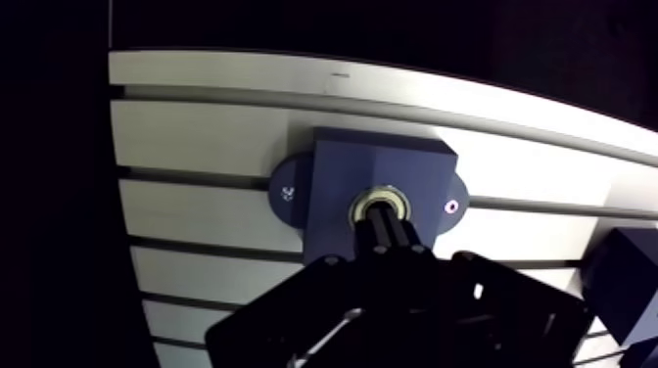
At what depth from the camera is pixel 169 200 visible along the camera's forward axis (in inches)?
8.61

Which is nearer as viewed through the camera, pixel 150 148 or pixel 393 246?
pixel 393 246

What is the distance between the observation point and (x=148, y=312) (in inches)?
10.20

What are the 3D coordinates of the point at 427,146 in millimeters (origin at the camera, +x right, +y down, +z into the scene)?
(59, -22, 192)

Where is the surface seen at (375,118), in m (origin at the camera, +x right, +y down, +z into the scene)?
(0.033, -0.038, 0.201)

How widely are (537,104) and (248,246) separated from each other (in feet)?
0.662

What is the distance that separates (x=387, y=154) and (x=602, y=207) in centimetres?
21.4

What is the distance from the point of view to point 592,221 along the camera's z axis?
0.779 ft

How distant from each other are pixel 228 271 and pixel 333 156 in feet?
0.375

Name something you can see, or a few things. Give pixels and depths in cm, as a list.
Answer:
- table (196,127): 20.0 cm
- bearing (383,204): 18.5 cm

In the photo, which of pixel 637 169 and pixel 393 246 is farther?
pixel 637 169

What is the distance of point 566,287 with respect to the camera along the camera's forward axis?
0.872 feet

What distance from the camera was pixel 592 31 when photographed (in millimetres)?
177

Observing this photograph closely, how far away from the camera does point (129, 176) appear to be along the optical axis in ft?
0.705

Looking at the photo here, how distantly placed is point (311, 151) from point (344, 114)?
0.088ft

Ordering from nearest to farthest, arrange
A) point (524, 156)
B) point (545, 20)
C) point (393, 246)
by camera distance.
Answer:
point (393, 246) < point (545, 20) < point (524, 156)

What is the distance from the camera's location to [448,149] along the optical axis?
193 mm

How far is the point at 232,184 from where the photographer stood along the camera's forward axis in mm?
220
